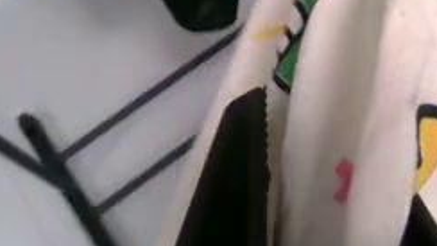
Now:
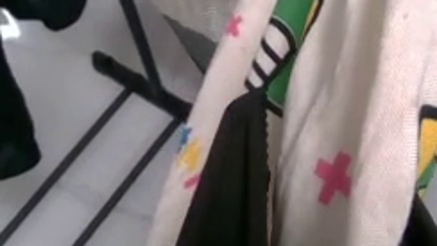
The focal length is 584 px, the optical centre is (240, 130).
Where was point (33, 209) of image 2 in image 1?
[201, 66]
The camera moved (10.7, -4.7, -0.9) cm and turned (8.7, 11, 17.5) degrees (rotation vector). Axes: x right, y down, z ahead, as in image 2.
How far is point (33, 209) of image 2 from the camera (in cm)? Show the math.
Same point in image 1: (201, 66)
Lens distortion: small
Without the rotation = (201, 66) rotated by (-8.7, -11, -17.5) degrees = (83, 186)
Shift in x = 83 - 33 = 50 px
Pixels from centre = 83 - 240 = -157 px
Depth = (focal length * move right - pixels from centre * move ahead) / shift = (584 * 10.7 - (-157) * (-0.9)) / 50 = (6248.8 - 141.3) / 50 = 6107.5 / 50 = 122.2 cm
